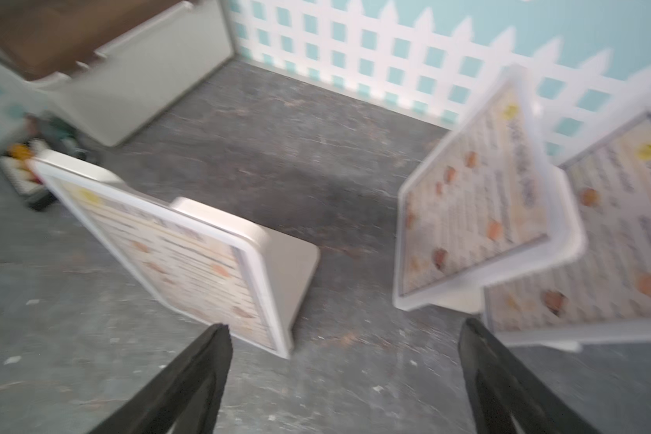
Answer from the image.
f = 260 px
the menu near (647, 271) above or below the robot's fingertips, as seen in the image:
above
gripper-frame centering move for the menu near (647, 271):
right by 21.6 cm / down by 4.0 cm
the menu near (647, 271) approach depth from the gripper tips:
8.2 cm
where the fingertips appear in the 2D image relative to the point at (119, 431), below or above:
above
